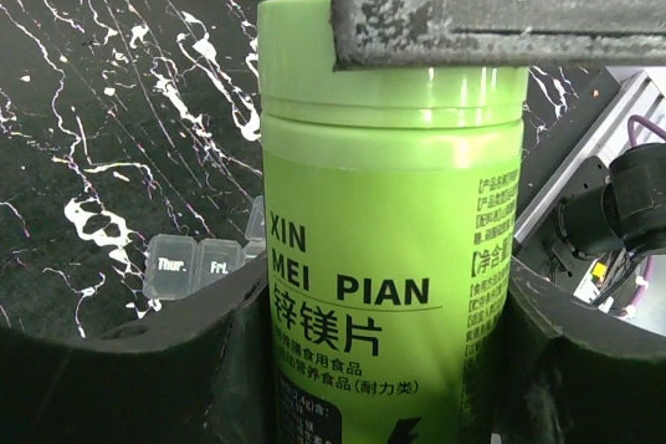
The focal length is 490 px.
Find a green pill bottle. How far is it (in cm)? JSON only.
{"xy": [393, 164], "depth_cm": 7.1}
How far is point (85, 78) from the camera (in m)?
0.336
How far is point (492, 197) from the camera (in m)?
0.081
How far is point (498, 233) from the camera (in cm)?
8.5
